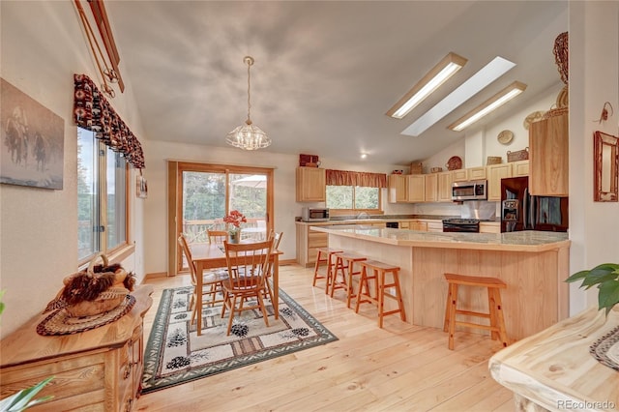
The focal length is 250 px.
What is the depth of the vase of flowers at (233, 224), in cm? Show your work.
Opposite edges: (235, 209), (235, 243)
True span ≈ 38.9 cm
Apparent span = 243 − 209 = 34 px
Distance = focal length × true span ÷ apparent span = 250 × 38.9 ÷ 34 = 286.0 cm
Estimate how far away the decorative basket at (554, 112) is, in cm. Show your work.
Opposite edges: (544, 113), (568, 111)
True span ≈ 24.2 cm
Apparent span = √((568 − 544)² + (113 − 111)²) = 24 px
Distance = focal length × true span ÷ apparent span = 250 × 24.2 ÷ 24 = 252.1 cm
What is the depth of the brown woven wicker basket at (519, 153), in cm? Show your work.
Opposite edges: (506, 156), (529, 153)
True span ≈ 40.2 cm
Apparent span = √((529 − 506)² + (156 − 153)²) = 23 px
Distance = focal length × true span ÷ apparent span = 250 × 40.2 ÷ 23 = 437.0 cm
